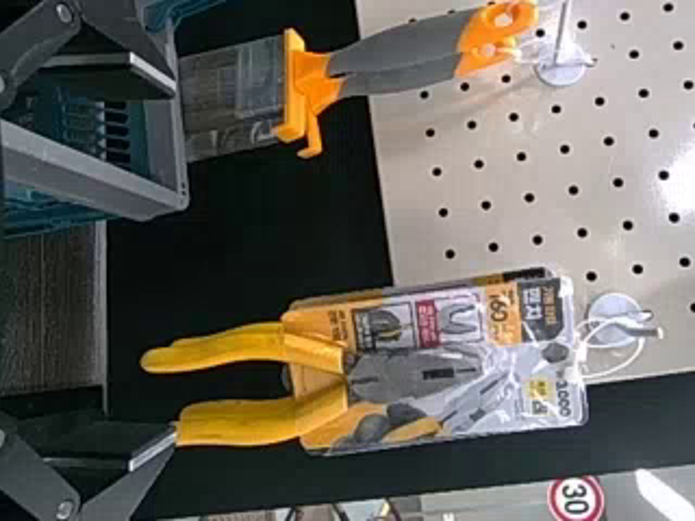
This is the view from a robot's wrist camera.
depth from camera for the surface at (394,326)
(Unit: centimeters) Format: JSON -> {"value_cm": 22.1}
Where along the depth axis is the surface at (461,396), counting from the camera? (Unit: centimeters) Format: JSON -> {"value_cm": 21.4}
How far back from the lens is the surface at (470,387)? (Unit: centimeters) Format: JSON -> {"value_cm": 21.4}
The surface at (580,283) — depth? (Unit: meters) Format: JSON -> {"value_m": 0.289}
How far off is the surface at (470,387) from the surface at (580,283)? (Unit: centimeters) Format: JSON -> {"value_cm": 12.8}
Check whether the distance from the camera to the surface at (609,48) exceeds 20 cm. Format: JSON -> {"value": true}
